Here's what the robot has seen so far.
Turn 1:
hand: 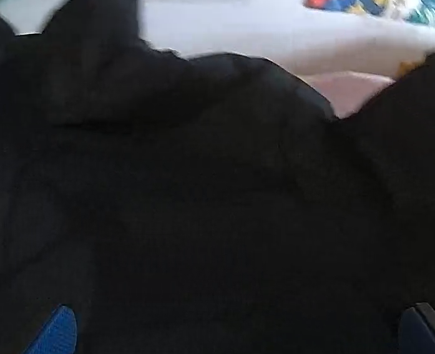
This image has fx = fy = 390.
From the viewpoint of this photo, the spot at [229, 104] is 21.8 centimetres away.
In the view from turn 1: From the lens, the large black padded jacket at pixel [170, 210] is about 18.8 centimetres away.
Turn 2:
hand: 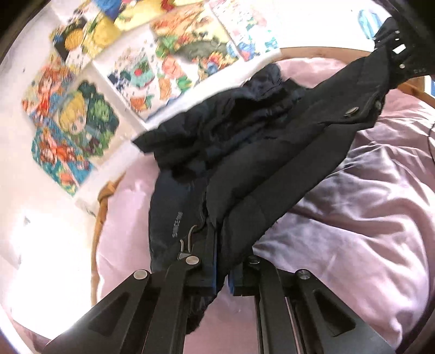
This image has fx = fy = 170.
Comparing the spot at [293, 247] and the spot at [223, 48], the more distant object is the spot at [223, 48].
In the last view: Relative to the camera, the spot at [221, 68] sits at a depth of 60.7 centimetres.
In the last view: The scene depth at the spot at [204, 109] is 36.9 centimetres.
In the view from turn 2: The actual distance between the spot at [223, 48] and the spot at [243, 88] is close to 38.7 centimetres.
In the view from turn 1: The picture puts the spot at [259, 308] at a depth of 15.7 centimetres.
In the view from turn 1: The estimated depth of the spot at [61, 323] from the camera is 9.6 centimetres.
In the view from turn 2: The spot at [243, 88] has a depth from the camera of 38.4 centimetres.
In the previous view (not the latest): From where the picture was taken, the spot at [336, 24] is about 37.2 centimetres away.
